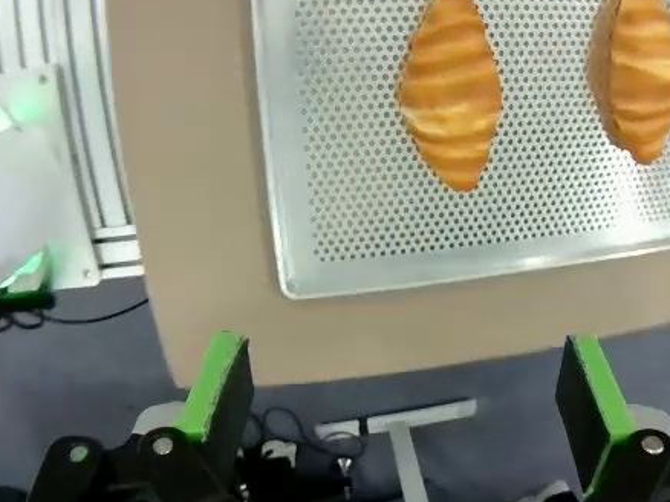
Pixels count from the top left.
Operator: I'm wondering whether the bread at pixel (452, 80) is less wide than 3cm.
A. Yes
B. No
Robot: B
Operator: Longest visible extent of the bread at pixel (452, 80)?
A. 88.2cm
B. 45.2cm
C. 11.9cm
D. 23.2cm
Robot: C
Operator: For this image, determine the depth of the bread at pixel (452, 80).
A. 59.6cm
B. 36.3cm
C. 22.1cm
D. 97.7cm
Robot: B
